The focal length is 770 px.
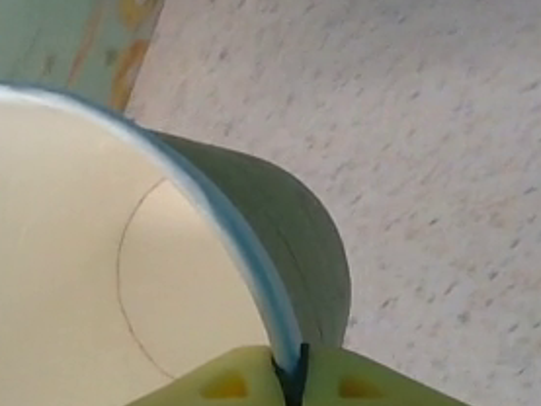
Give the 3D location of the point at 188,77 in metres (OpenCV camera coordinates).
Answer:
(-0.042, -0.065, 0.388)

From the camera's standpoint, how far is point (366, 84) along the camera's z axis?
0.360 m

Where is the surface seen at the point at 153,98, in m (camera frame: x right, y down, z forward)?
(-0.061, -0.054, 0.394)

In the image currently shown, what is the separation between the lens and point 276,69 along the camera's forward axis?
14.71 inches

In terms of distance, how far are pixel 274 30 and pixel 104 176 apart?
0.228 metres

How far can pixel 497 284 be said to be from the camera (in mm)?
341

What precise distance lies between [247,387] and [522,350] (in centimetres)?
28.2

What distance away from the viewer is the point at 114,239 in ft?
0.629

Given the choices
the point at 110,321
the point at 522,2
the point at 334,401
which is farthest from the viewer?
the point at 522,2

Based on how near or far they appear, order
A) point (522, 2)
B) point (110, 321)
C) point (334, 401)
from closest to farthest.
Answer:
point (334, 401) < point (110, 321) < point (522, 2)

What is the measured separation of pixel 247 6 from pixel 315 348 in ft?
1.019

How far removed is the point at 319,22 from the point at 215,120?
7.1 centimetres

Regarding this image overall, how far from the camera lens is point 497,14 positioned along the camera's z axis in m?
0.341

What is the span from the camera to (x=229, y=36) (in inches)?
15.01

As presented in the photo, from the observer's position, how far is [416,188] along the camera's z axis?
1.156 ft

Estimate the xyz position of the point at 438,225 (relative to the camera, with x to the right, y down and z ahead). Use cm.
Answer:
(7.6, 1.0, 34.9)

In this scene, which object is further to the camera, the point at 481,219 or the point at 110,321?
the point at 481,219

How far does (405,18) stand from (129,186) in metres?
0.216

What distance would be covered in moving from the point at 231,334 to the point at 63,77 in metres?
0.187

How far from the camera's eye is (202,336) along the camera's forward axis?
19.6cm

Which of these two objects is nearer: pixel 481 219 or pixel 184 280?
pixel 184 280

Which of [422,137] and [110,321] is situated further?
[422,137]

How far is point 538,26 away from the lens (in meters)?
0.336
